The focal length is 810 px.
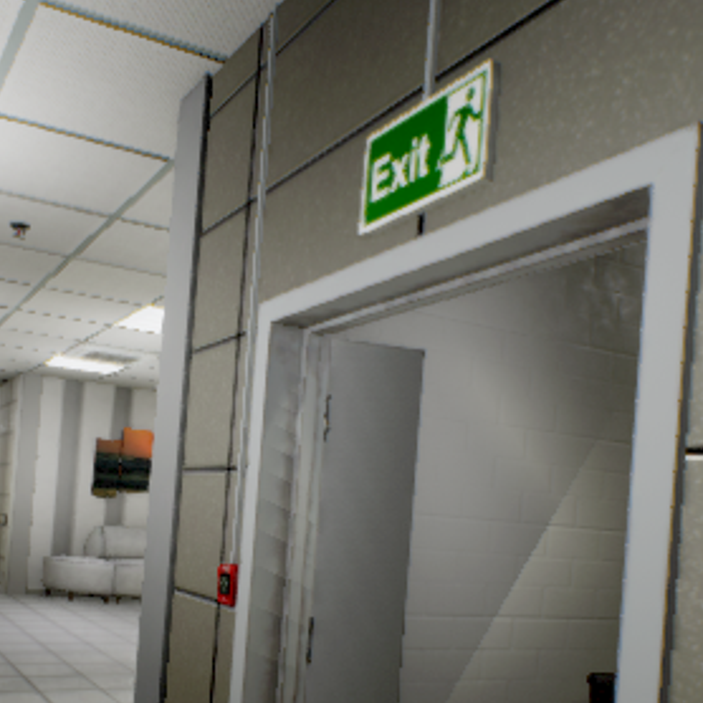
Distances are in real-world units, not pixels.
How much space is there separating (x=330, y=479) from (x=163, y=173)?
2.49 meters

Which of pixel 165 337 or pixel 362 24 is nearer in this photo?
pixel 362 24

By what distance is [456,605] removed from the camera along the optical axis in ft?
13.6

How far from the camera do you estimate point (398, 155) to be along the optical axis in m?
2.39

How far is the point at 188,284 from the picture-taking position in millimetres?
3481

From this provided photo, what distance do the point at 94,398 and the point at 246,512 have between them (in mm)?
9965

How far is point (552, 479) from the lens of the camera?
4643mm

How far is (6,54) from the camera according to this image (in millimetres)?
3479

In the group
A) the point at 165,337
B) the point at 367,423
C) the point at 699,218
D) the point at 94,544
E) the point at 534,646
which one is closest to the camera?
the point at 699,218

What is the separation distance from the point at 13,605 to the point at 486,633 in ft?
25.2

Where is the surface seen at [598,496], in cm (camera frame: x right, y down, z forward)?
(133, 85, 483)

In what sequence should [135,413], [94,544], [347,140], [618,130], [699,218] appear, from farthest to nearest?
[135,413], [94,544], [347,140], [618,130], [699,218]

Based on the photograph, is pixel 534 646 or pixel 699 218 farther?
pixel 534 646

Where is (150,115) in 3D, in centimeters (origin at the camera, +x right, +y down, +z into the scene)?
(-98, -109, 398)

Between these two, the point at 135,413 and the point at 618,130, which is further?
the point at 135,413

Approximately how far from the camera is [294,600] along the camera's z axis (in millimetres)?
2667

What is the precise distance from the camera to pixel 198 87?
371 centimetres

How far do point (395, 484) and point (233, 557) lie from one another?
639 millimetres

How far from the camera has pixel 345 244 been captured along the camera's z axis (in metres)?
2.58

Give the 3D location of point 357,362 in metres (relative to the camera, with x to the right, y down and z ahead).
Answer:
(0.00, 0.06, 2.98)

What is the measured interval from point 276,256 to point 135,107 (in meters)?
1.47

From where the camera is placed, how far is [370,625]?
2.83m

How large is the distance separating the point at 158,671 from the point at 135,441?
943 centimetres
